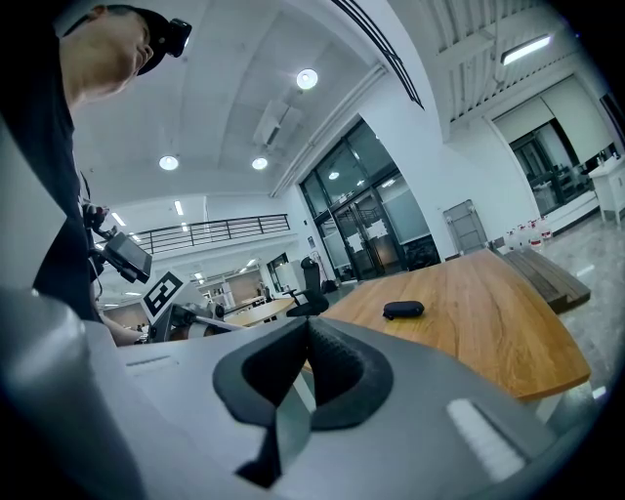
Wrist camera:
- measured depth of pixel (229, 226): 4.56 m
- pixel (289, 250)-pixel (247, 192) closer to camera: pixel (247, 192)
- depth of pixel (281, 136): 3.98 m
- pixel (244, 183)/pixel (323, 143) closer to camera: pixel (323, 143)
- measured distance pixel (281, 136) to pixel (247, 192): 2.45 m
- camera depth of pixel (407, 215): 3.12 m
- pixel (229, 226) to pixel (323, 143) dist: 4.05 m
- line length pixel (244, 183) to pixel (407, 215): 5.64 m
